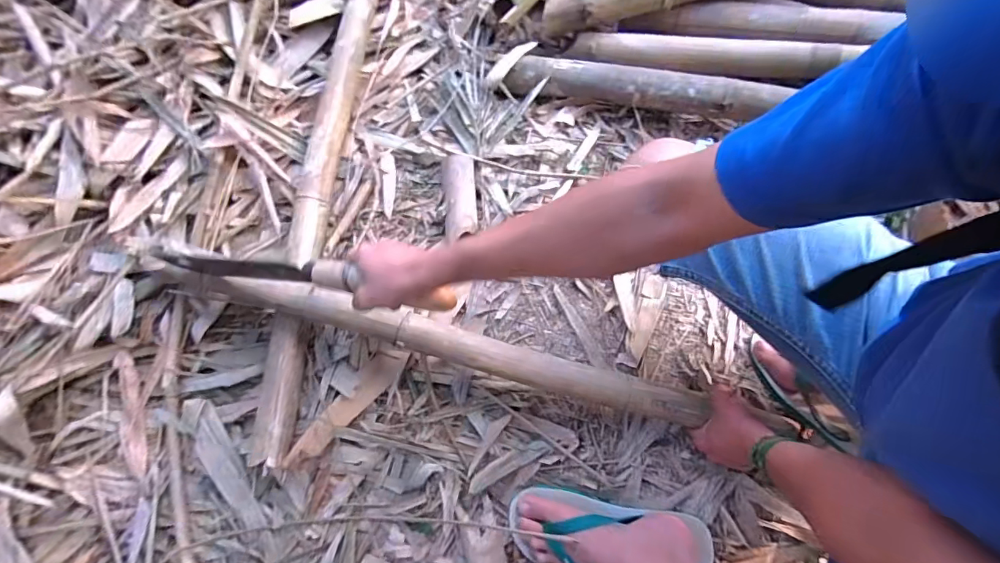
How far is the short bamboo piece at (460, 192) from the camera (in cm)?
77.5
